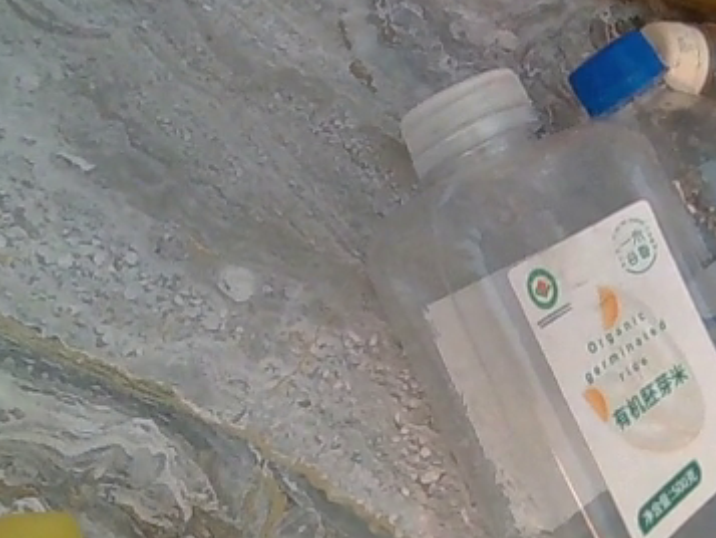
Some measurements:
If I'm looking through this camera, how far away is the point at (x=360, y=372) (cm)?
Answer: about 24 centimetres
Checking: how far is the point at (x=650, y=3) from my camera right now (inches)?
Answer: about 13 inches
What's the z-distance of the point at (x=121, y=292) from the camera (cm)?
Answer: about 22 centimetres
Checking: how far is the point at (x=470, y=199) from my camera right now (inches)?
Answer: about 8 inches
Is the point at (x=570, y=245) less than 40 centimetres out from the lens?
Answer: yes
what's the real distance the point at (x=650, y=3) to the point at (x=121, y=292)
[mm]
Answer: about 247 millimetres
